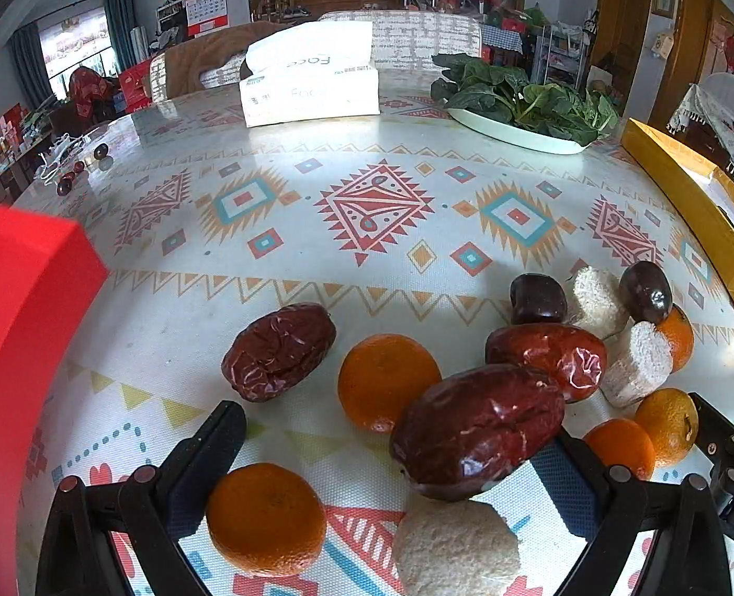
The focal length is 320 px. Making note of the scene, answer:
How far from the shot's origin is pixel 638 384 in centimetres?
8.6

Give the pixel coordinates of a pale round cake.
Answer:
[455, 559]

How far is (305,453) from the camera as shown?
4.12 inches

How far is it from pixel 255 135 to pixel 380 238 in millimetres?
208

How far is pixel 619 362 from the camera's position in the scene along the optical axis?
9.4 centimetres

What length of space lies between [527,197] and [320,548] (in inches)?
9.03

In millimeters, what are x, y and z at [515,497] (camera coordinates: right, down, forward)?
(52, 71, 89)

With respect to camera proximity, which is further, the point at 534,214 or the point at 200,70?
the point at 200,70

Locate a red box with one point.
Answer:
(18,333)

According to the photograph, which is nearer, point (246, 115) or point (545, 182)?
point (545, 182)

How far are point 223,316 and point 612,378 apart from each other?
6.90 inches

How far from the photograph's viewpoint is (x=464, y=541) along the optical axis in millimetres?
58

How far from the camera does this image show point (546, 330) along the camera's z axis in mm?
100

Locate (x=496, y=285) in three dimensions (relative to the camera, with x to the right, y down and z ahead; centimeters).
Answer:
(6.4, -0.7, 15.0)

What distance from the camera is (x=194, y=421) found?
0.366ft

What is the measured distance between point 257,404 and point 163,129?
0.459 m

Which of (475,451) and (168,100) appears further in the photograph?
(168,100)

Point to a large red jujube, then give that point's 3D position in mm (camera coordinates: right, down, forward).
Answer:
(475,430), at (24, 29, 64)

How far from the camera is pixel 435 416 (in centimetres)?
6.9

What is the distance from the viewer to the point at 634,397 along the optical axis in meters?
0.090
